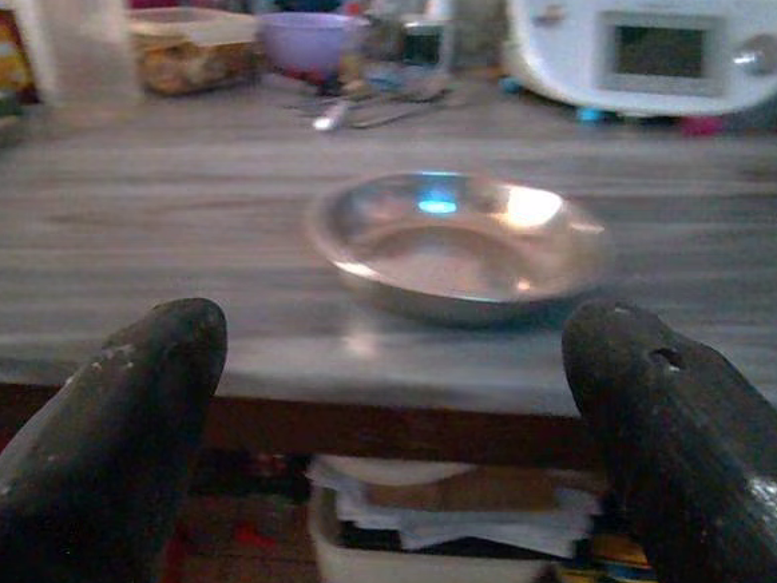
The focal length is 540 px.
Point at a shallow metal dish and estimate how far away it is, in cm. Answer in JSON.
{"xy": [448, 248], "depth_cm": 28.0}
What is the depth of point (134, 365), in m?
0.071
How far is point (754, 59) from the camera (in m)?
0.506
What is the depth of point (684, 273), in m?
0.294
